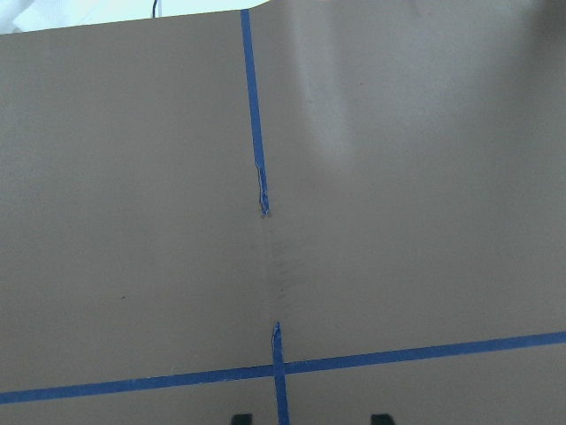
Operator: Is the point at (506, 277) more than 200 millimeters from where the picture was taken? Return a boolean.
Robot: true
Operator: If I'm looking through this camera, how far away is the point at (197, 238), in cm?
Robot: 41.3 centimeters
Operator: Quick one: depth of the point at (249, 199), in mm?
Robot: 423 millimeters
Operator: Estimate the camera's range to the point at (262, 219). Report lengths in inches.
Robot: 16.4 inches
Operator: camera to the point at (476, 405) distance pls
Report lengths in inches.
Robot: 14.5 inches
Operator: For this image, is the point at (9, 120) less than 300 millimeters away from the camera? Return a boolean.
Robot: false
